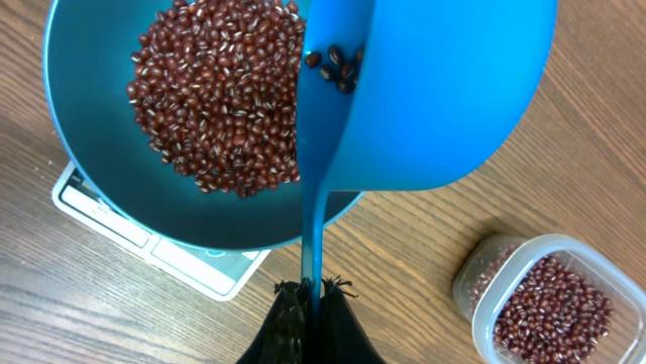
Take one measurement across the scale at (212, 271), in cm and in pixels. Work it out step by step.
Real size ~ 15.3 cm
Opposite edges: (53, 190), (248, 277)
Size in the image = sqrt((248 - 53)**2 + (277 - 190)**2) = 214 px
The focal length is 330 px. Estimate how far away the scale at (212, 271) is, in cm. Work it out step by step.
Depth = focal length * real size / size in the image = 330 * 15.3 / 214 = 23.6 cm
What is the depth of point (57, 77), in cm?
14.6
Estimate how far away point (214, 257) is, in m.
0.253
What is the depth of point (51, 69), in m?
0.144
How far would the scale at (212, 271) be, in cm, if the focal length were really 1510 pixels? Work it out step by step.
Depth = focal length * real size / size in the image = 1510 * 15.3 / 214 = 108.0 cm
